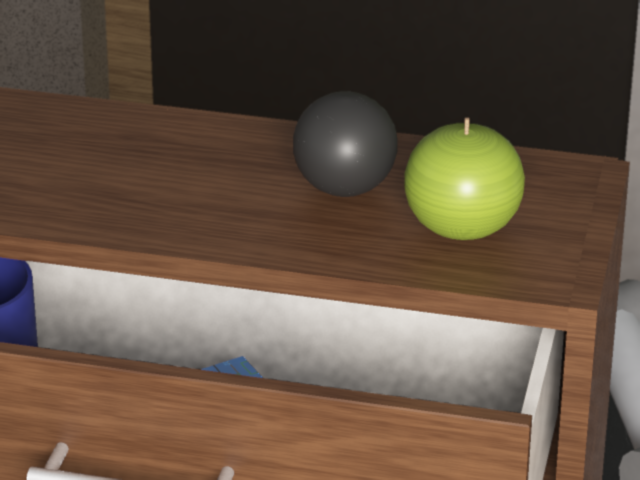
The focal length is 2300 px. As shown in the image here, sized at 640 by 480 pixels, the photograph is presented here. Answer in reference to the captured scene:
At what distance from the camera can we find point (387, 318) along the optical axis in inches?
59.14

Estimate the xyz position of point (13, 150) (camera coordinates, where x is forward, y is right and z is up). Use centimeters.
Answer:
(151.7, -20.2, 5.9)

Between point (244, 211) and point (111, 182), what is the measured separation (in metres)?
0.094

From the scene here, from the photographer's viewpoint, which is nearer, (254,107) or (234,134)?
(234,134)

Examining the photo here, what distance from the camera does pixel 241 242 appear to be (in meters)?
1.422

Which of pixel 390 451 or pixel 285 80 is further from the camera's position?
pixel 285 80

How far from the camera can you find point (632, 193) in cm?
352.9

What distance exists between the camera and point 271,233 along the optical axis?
1.431m

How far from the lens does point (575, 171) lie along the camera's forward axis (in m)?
1.497

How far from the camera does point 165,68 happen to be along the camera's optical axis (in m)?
3.730

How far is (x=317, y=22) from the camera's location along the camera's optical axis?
359.8 cm

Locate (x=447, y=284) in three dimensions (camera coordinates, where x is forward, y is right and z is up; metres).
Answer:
(1.384, 0.077, -0.027)

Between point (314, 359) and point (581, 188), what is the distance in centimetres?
21.3

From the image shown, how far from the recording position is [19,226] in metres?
1.437

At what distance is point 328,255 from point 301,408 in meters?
0.123

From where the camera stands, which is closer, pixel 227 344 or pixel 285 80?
pixel 227 344

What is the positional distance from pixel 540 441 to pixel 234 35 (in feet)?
7.570

